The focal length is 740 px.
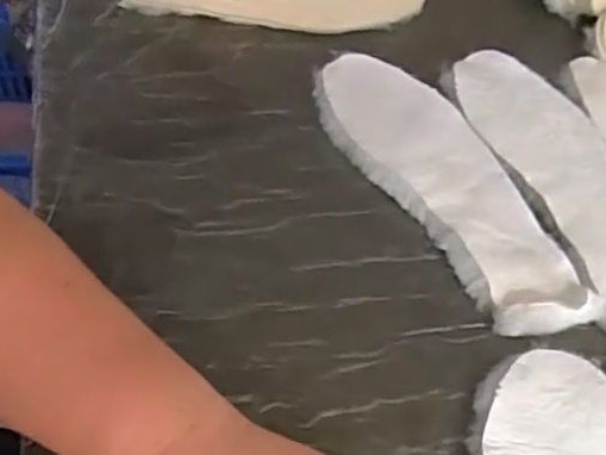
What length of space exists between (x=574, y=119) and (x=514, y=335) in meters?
0.215

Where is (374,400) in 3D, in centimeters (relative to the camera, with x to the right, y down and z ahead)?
(4.2, 10.3, 44.0)

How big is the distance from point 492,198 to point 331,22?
0.777 ft

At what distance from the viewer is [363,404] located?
0.438 metres

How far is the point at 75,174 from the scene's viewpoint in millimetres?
535

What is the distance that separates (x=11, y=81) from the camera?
1.193 meters

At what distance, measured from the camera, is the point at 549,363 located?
44.9 centimetres

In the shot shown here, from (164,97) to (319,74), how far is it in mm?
126

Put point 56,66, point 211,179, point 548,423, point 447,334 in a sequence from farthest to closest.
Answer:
point 56,66 → point 211,179 → point 447,334 → point 548,423

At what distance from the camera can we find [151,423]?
27.5cm

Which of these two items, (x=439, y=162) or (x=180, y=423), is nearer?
(x=180, y=423)

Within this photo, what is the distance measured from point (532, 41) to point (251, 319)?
39.0 centimetres

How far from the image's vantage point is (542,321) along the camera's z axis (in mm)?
463

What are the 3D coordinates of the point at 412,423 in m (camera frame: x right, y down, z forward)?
(0.064, 0.114, 0.432)

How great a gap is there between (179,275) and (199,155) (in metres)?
0.107

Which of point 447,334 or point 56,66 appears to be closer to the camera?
point 447,334

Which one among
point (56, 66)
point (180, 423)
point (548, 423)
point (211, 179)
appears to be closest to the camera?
point (180, 423)

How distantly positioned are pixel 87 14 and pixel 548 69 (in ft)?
1.325

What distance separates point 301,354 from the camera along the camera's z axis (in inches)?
17.97

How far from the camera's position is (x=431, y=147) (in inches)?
22.16

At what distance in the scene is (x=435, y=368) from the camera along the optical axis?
0.457 m

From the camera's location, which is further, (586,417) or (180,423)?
(586,417)

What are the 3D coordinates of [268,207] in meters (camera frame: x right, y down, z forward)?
(-0.025, -0.014, 0.527)
